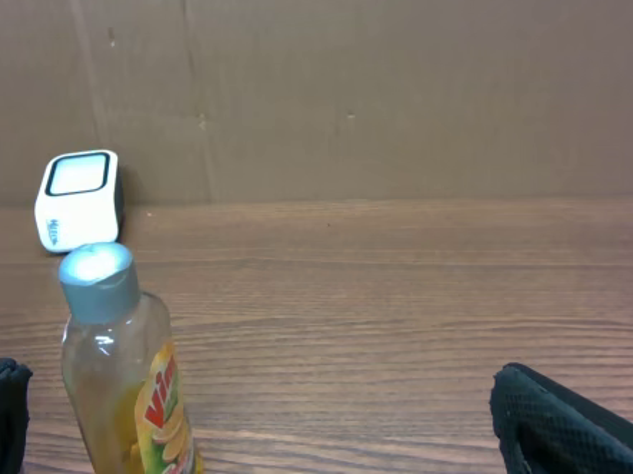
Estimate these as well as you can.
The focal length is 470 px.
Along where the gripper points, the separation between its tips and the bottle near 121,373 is 8 centimetres.
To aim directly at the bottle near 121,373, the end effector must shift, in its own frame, down.
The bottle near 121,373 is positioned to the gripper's left.
